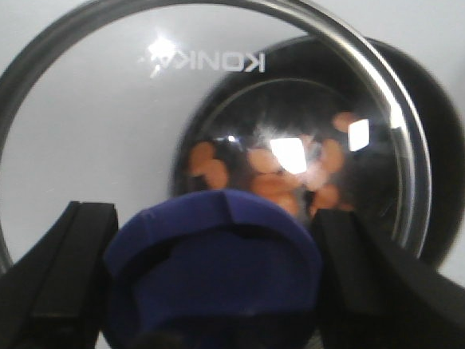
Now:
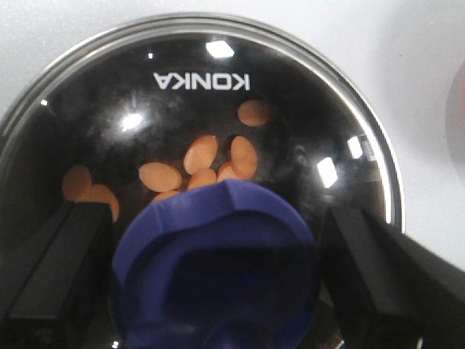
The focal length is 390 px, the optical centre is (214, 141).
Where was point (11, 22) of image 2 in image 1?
[187, 33]
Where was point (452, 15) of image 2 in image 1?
out of view
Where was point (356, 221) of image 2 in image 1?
on the gripper
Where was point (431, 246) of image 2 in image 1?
out of view
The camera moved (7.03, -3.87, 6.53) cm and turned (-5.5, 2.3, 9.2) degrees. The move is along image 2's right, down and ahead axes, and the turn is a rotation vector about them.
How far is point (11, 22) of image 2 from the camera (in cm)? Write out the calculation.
In image 1: (187, 33)
Lens distortion: small
With the camera's turn undone = (187, 33) rotated by (5.5, -2.3, -9.2) degrees = (150, -2)
Disparity in x = 150 - 11 = 139 px
Pixels from centre = 150 - 214 = -64 px
Depth = (focal length * move right - pixels from centre * move ahead) / disparity = (390 * 7.03 - (-64) * 6.53) / 139 = (2741.7 - (-417.92)) / 139 = 3159.62 / 139 = 22.7 cm
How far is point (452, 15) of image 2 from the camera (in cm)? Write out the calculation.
In image 1: out of view, so can't triangulate
Depth by eye ~ 26.4 cm
